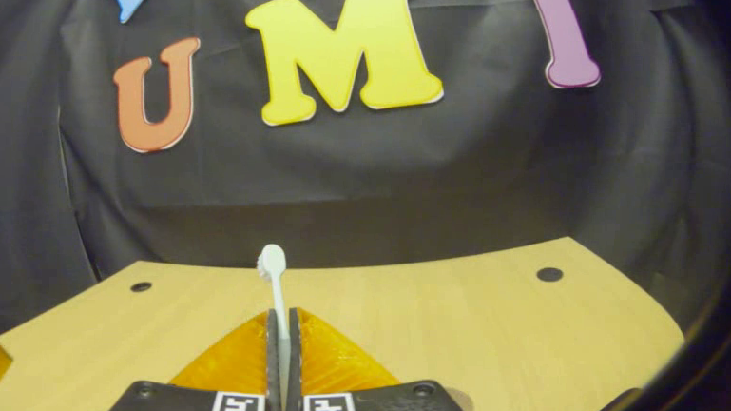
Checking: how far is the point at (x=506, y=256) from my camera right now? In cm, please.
Roughly 58.7 cm.
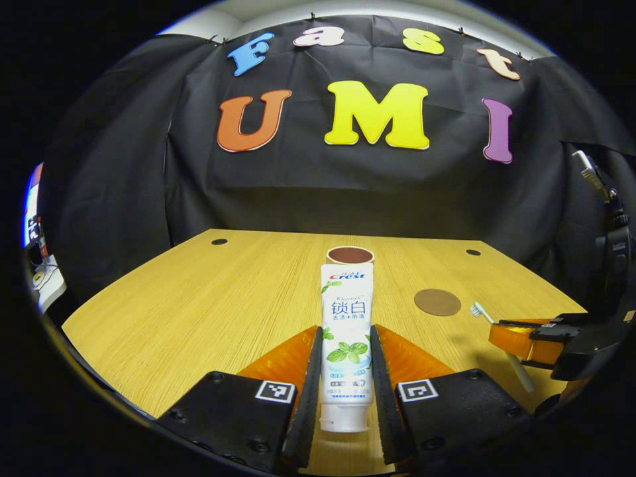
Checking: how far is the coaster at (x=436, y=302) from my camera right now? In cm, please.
Roughly 30.8 cm.
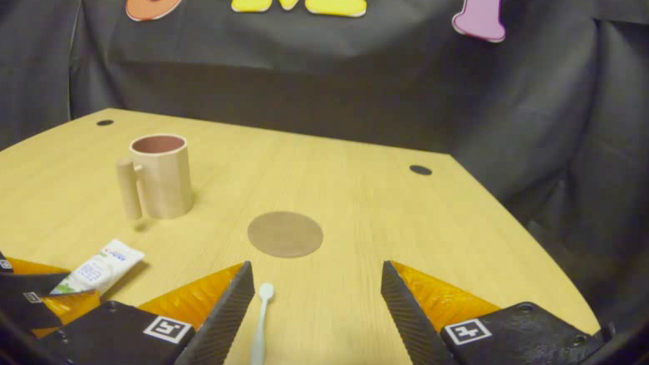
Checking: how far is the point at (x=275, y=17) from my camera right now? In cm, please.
Roughly 54.4 cm.
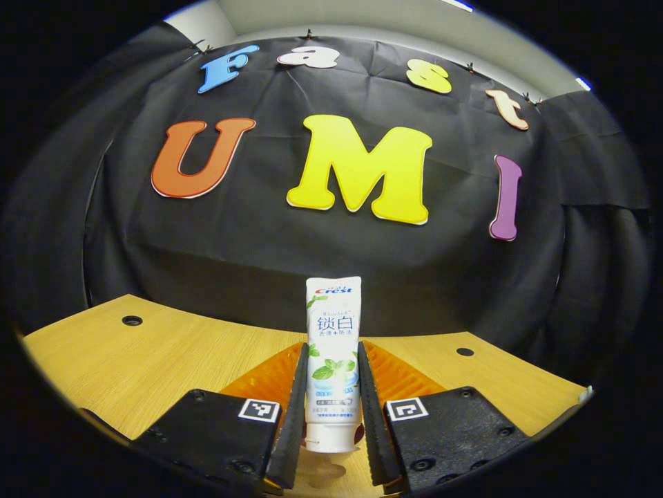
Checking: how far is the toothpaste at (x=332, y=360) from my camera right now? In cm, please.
Roughly 10.9 cm.
